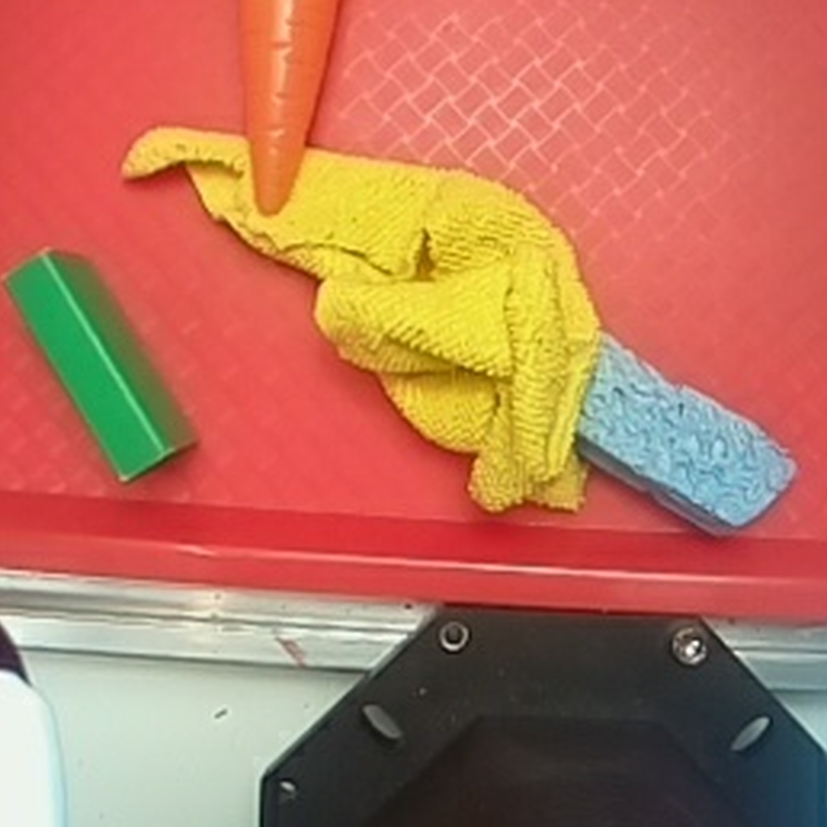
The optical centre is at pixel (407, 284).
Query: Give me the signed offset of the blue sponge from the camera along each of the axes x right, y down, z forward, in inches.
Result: (2.7, 1.5, 10.2)
